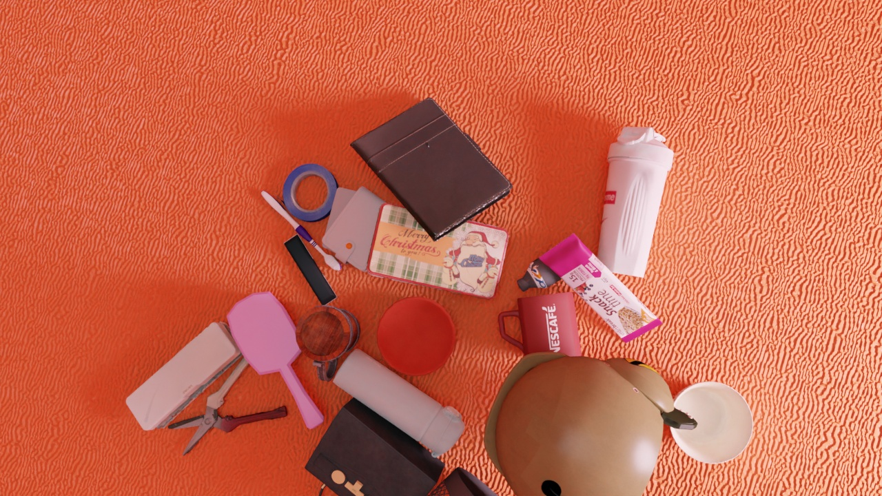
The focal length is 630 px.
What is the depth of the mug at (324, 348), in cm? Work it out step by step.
Edges: (356, 318), (318, 376)
Real span: about 10.6 cm
Span in the image = sqrt((356 - 318)^2 + (376 - 318)^2) = 69 px
Depth = focal length * real span / span in the image = 630 * 10.6 / 69 = 96.8 cm
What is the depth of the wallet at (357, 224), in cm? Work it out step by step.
Edges: (362, 186), (342, 263)
Real span: about 12.6 cm
Span in the image = sqrt((362 - 342)^2 + (263 - 186)^2) = 80 px
Depth = focal length * real span / span in the image = 630 * 12.6 / 80 = 99.2 cm
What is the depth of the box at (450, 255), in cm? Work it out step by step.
Edges: (373, 236), (503, 264)
Real span: about 20.5 cm
Span in the image = sqrt((503 - 373)^2 + (264 - 236)^2) = 133 px
Depth = focal length * real span / span in the image = 630 * 20.5 / 133 = 97.1 cm
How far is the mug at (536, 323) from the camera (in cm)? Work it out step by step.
Edges: (498, 325), (577, 325)
Real span: about 11.9 cm
Span in the image = 577 - 498 = 79 px
Depth = focal length * real span / span in the image = 630 * 11.9 / 79 = 94.9 cm
